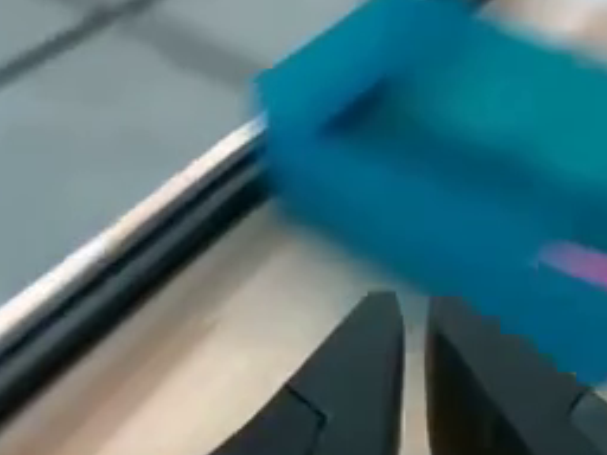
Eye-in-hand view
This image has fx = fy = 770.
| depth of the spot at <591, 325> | 27 cm |
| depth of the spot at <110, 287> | 31 cm |
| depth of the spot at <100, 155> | 170 cm |
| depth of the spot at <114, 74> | 191 cm |
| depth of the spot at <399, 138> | 40 cm |
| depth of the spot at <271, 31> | 205 cm |
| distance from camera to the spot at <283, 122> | 31 cm |
